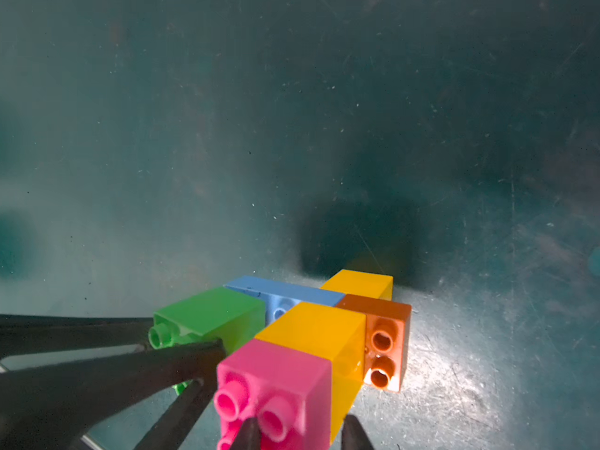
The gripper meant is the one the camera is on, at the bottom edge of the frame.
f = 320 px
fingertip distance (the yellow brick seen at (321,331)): 3 cm
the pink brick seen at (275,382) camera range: 9 cm
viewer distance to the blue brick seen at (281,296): 15 cm
